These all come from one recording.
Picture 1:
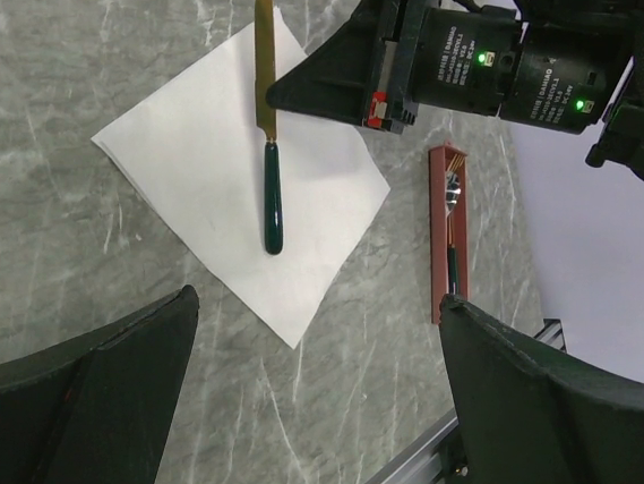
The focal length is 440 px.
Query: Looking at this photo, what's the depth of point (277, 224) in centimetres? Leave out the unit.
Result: 34
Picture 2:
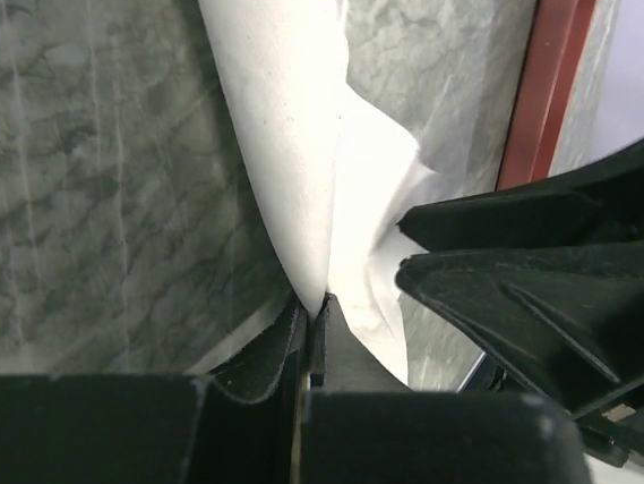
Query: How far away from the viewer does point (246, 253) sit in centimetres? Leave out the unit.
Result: 14
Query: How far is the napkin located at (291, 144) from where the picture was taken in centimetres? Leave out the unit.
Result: 11
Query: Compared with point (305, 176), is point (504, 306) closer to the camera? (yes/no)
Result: No
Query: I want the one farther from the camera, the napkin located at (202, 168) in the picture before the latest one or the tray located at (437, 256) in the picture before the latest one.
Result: tray
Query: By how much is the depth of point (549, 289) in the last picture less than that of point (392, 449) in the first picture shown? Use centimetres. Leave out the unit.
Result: 29
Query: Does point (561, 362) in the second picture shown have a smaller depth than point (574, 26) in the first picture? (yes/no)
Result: Yes
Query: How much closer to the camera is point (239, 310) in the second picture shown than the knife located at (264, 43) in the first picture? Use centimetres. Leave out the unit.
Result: 21
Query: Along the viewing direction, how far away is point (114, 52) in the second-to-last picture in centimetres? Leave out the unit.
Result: 29
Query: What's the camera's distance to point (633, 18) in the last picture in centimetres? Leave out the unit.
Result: 44
